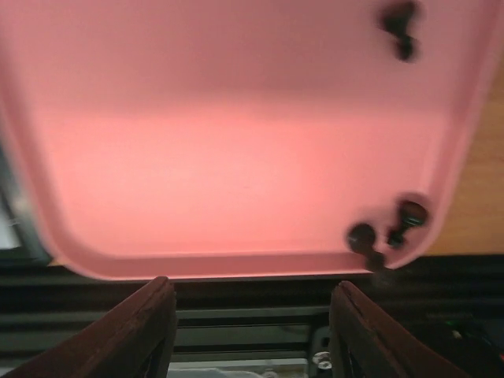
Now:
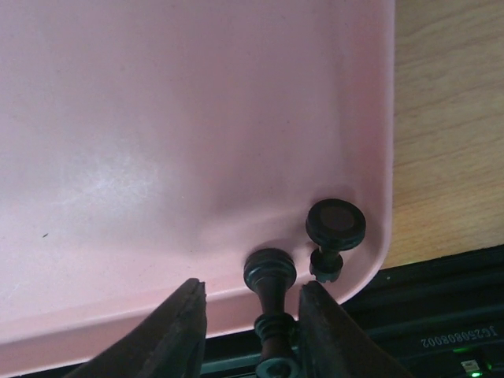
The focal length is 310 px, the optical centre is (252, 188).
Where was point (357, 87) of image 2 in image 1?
[444, 146]
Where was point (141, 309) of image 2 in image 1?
[271, 249]
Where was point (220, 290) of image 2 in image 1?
[325, 246]
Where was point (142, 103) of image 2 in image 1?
[343, 128]
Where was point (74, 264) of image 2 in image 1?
[253, 208]
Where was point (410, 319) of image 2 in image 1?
[421, 299]
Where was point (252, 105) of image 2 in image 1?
[392, 142]
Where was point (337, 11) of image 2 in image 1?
[446, 111]
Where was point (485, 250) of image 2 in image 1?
[477, 257]
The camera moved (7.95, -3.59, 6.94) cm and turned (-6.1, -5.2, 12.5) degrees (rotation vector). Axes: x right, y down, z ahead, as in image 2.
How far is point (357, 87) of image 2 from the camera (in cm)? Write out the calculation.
Match in image 1: (444, 146)
Lens distortion: small
Corrected for the turn = (444, 146) rotated by (6.1, 5.2, -12.5) degrees = (472, 60)
Disparity in x = 472 - 357 = 115 px
Pixels from centre = 472 - 252 = 220 px
Depth = (focal length * move right - pixels from centre * move ahead) / disparity = (310 * 7.95 - 220 * 6.94) / 115 = (2464.5 - 1526.8) / 115 = 937.7 / 115 = 8.2 cm
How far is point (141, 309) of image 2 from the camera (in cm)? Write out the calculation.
Match in image 1: (271, 249)
Lens distortion: small
Corrected for the turn = (271, 249) rotated by (6.1, 5.2, -12.5) degrees = (308, 207)
Disparity in x = 308 - 141 = 167 px
Pixels from centre = 308 - 252 = 56 px
Depth = (focal length * move right - pixels from centre * move ahead) / disparity = (310 * 7.95 - 56 * 6.94) / 167 = (2464.5 - 388.64) / 167 = 2075.86 / 167 = 12.4 cm
